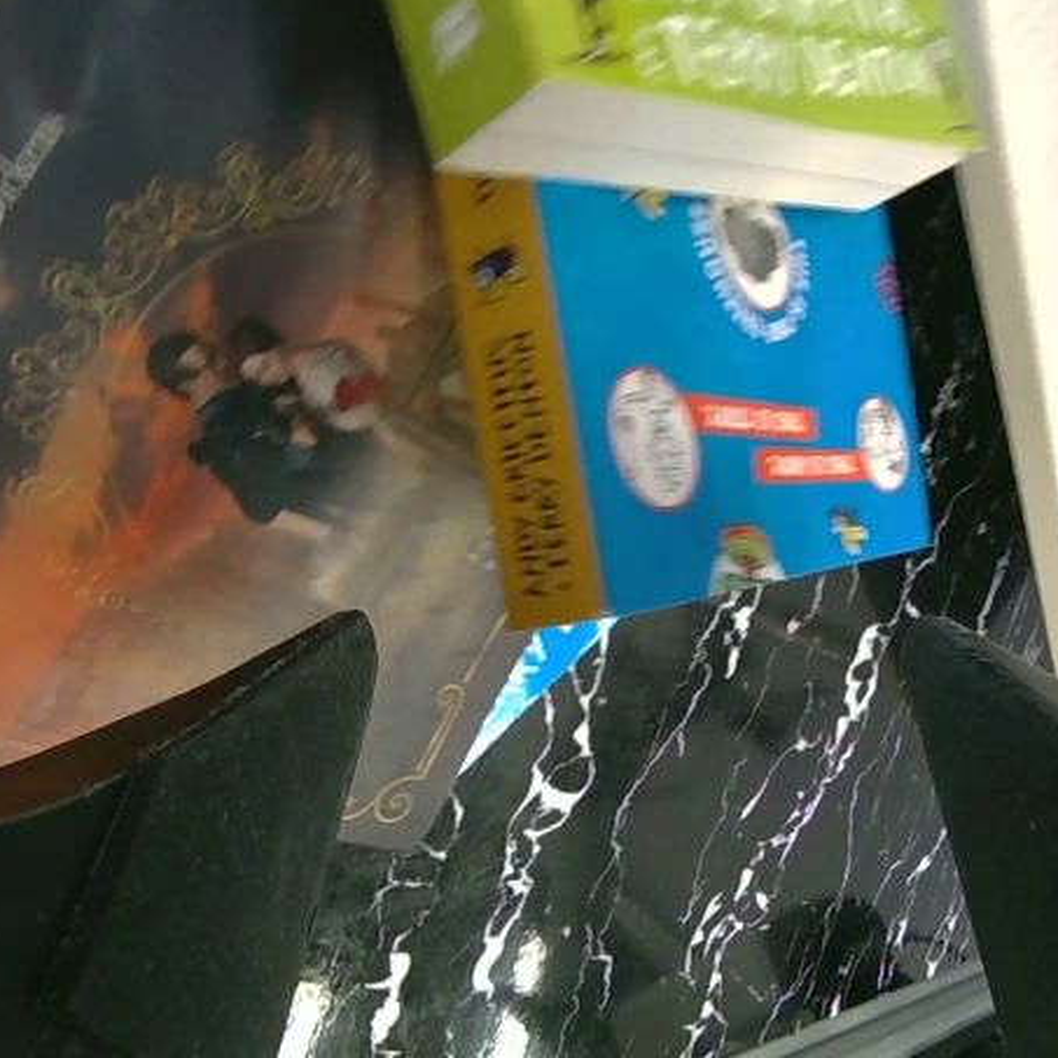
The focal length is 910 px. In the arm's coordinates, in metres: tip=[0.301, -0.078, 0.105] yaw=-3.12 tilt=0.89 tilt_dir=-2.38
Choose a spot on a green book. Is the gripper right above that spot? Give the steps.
Green book: pixel (750, 66)
Where the gripper would land: (481, 543)
Gap right in the image ≈ 0.022 m
Gap up in the image ≈ 0.086 m
Image right, in the arm's axes = (cos(yaw), sin(yaw)) = (cos(-3.12), sin(-3.12)) = (-1.000, -0.022)
Image up, in the arm's axes = (-sin(yaw), cos(yaw)) = (0.022, -1.000)
Move = gap right · image right + gap up · image up = 0.022 · (-1.000, -0.022) + 0.086 · (0.022, -1.000) = (-0.020, -0.086) m
New position = tip + move = (0.301, -0.078) + (-0.020, -0.086) = (0.281, -0.164) m
Length of the move = √((-0.020)² + (-0.086)²) = 0.088 m
Lined up (within 0.02 m)? 0.088 ≥ 0.02, so no
